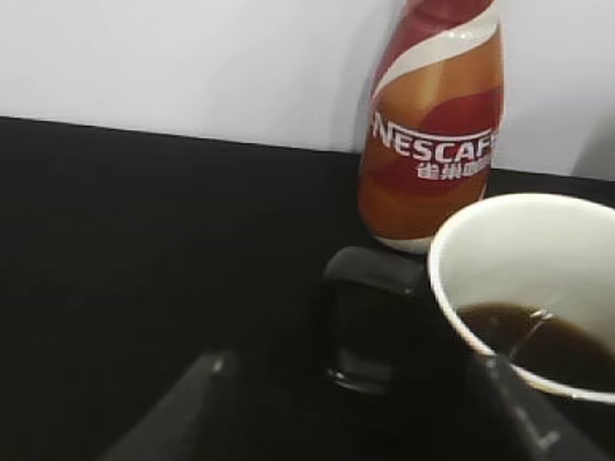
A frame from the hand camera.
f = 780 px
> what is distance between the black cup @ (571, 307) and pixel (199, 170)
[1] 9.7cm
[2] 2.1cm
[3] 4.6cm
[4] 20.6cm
4
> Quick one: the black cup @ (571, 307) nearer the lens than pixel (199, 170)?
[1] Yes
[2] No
1
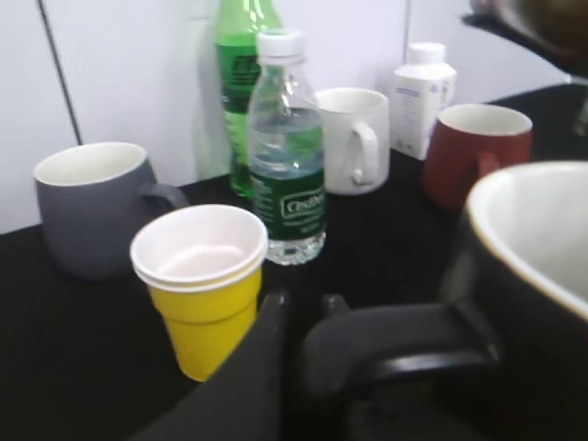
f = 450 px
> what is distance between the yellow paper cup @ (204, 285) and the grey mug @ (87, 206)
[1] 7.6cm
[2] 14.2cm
2
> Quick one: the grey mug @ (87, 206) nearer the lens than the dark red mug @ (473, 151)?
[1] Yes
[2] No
1
